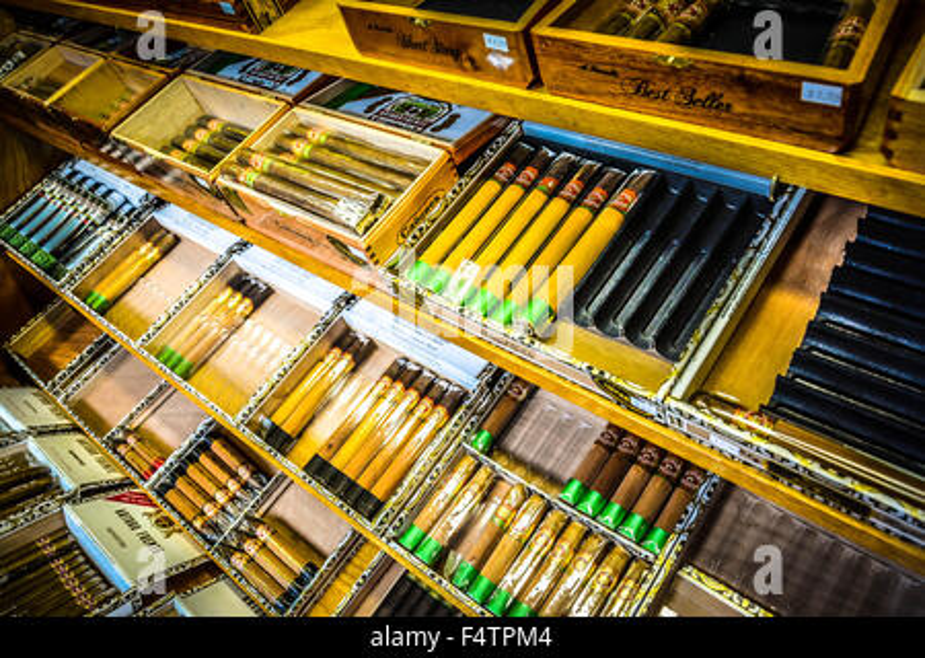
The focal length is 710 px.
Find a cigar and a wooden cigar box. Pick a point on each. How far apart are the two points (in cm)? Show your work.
Cigar: at (488, 223), depth ~ 51.1 cm
Wooden cigar box: at (327, 231), depth ~ 51.5 cm
Gap across the image ~ 11.7 cm
Depth gap = 51.5 - 51.1 = 0.4 cm
Straight-line distance = sqrt(gap across the image**2 + depth gap**2) = sqrt(11.7**2 + 0.4**2) = 11.7 cm
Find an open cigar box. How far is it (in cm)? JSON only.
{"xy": [630, 272], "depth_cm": 44.5}
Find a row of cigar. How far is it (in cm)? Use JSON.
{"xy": [519, 550], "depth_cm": 55.6}
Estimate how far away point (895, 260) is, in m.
0.384
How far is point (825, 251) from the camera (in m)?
0.452
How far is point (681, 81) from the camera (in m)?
0.336
